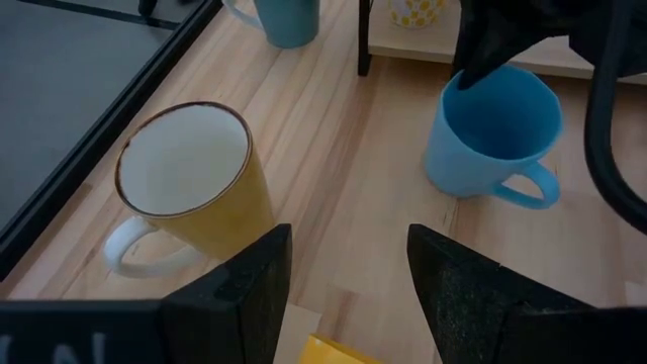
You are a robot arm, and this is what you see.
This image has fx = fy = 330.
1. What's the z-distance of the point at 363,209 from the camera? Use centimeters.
31.9 cm
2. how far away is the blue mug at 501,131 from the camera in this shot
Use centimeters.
29.6 cm
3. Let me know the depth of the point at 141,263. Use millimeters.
305 mm
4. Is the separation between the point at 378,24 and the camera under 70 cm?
Yes
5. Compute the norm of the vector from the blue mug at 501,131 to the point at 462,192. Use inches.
2.6 in
